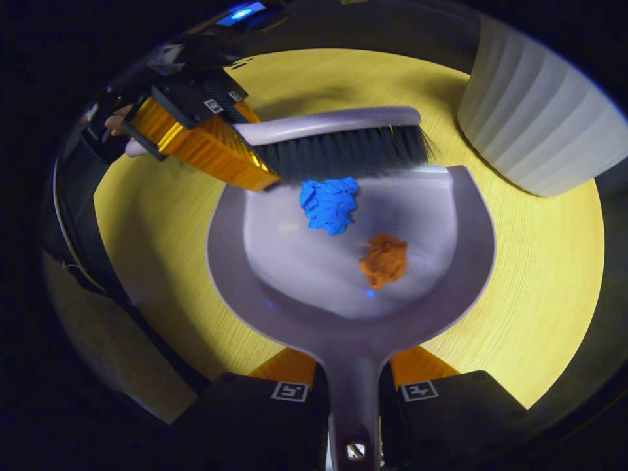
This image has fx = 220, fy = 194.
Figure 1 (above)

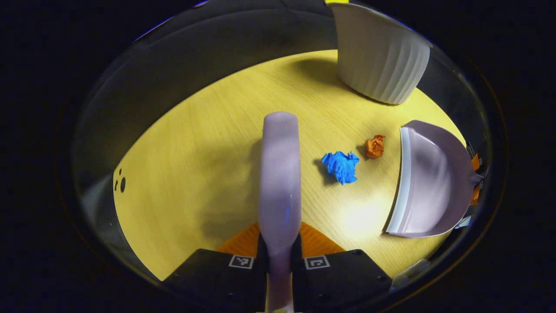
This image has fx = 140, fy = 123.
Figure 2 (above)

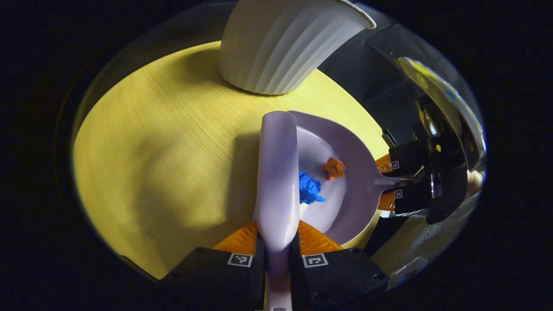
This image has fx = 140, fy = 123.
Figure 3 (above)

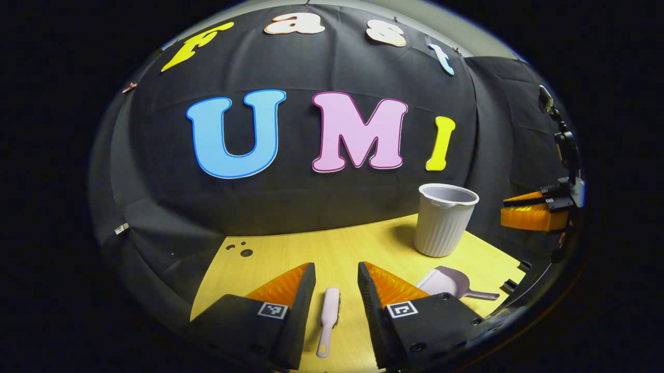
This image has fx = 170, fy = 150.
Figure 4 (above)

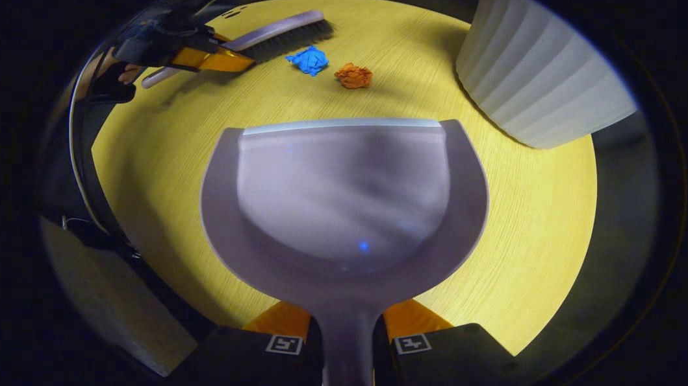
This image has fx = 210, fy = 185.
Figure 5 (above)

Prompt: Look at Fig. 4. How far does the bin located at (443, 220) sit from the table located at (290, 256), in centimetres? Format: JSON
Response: {"value_cm": 49.4}

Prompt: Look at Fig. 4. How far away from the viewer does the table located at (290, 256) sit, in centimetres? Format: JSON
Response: {"value_cm": 50.0}

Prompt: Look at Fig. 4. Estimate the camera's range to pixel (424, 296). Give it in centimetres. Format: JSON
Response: {"value_cm": 7.0}

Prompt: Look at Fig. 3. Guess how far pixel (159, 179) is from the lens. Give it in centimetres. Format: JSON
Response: {"value_cm": 11.6}

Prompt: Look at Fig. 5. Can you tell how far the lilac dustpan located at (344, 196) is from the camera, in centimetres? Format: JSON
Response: {"value_cm": 16.0}

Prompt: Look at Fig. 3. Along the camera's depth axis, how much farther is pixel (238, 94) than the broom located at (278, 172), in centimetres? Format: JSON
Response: {"value_cm": 8.6}

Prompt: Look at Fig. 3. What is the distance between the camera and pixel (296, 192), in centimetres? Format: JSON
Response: {"value_cm": 10.3}

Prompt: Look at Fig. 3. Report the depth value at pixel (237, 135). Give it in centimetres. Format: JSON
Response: {"value_cm": 17.3}

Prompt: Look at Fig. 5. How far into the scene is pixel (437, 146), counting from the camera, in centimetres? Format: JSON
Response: {"value_cm": 16.0}

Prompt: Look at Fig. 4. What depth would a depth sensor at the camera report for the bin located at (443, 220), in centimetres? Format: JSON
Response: {"value_cm": 38.6}

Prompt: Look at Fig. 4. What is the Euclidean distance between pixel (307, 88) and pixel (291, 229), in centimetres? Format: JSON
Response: {"value_cm": 53.0}

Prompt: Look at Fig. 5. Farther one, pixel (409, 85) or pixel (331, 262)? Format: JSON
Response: {"value": "pixel (409, 85)"}

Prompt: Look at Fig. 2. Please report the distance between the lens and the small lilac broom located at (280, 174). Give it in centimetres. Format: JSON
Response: {"value_cm": 10.5}

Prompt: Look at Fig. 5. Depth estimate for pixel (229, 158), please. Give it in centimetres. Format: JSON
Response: {"value_cm": 15.3}

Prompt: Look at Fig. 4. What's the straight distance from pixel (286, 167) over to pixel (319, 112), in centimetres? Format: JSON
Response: {"value_cm": 19.8}

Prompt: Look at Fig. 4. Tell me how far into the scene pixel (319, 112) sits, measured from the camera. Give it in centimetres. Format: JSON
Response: {"value_cm": 40.2}

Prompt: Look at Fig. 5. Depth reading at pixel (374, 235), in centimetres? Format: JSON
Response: {"value_cm": 15.2}

